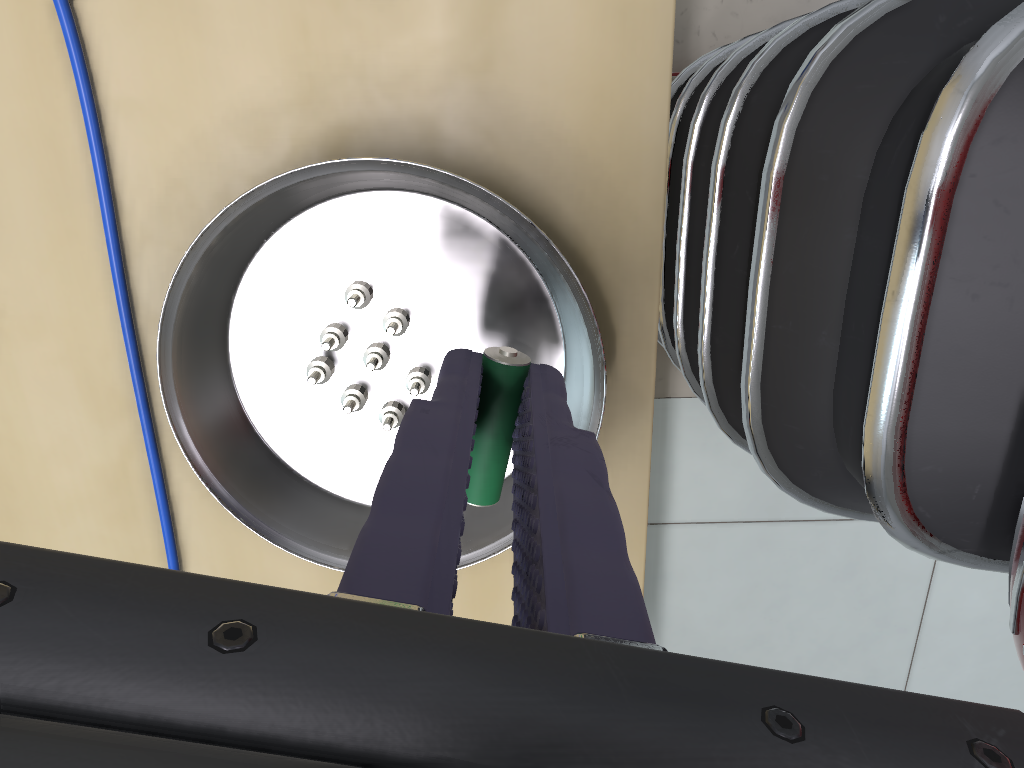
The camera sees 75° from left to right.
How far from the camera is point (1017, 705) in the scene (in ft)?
4.297

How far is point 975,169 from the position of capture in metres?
0.316

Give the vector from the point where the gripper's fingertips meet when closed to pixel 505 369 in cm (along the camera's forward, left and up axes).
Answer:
(-1.6, -0.2, 0.7)

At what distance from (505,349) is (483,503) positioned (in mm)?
49

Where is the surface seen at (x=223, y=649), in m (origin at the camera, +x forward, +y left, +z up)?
(0.066, 0.028, -0.026)

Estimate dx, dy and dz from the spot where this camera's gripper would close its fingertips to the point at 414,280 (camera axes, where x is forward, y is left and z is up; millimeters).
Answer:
(33, 31, 40)

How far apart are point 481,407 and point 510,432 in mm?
12

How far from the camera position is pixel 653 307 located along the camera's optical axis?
0.257 metres

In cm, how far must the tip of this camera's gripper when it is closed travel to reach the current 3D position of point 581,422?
4.3

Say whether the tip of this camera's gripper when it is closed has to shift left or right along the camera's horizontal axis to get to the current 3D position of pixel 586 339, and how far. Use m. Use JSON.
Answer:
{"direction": "right", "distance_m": 0.029}

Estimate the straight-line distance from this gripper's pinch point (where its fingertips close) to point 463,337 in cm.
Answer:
4.8

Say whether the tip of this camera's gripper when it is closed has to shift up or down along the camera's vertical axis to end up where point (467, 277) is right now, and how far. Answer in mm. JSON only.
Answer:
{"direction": "up", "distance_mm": 41}

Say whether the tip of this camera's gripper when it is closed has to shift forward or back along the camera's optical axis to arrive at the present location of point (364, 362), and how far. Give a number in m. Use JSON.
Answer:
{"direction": "forward", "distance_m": 0.036}

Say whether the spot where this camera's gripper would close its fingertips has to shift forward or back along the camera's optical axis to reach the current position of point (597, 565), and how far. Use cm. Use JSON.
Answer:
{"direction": "back", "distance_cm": 9.8}

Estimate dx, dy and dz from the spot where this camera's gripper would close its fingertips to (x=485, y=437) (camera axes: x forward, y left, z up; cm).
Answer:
(-0.8, 0.4, -1.3)

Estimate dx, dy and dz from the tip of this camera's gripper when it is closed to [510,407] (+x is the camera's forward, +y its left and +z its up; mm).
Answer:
(-11, -4, -4)

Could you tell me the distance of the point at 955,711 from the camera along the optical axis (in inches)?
3.12

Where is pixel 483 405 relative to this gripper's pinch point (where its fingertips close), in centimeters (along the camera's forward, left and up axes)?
(-1.1, 0.4, -0.4)

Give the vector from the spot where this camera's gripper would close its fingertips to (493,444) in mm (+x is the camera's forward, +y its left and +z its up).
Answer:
(-8, 1, -15)
